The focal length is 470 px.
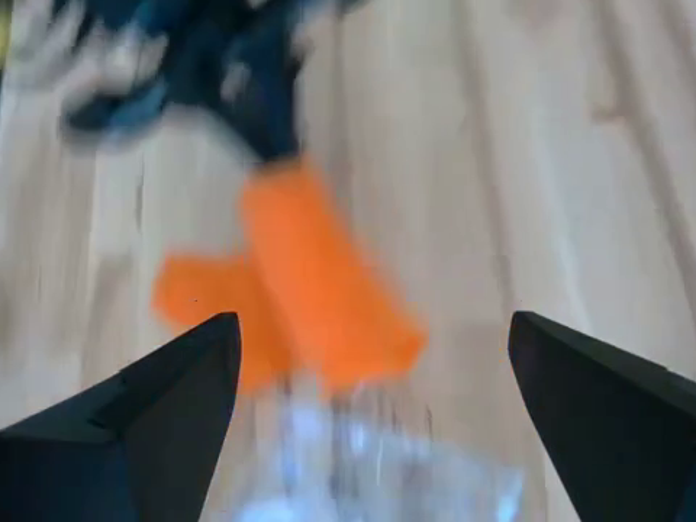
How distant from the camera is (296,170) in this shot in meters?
0.24

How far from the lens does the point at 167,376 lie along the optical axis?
0.234ft

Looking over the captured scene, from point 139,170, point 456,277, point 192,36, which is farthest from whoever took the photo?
point 139,170

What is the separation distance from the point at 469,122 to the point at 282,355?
0.733ft

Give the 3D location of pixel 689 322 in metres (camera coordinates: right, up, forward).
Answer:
(0.220, -0.040, 0.307)

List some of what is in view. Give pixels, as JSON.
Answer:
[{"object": "bandage", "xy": [313, 283]}]

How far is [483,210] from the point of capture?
0.34 meters

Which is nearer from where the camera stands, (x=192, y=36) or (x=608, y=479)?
(x=608, y=479)

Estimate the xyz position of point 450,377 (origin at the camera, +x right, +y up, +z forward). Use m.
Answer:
(0.067, -0.077, 0.312)

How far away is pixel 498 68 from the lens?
14.59 inches

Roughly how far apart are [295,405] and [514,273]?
0.17 meters

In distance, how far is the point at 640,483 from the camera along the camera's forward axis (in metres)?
0.07

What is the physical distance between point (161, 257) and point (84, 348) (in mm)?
87

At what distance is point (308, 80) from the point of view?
385 millimetres

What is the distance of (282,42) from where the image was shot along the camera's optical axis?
22.0 centimetres

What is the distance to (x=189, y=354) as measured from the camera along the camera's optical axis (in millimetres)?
79

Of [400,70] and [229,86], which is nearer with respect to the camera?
[229,86]

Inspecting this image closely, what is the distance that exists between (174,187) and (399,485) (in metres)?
0.27
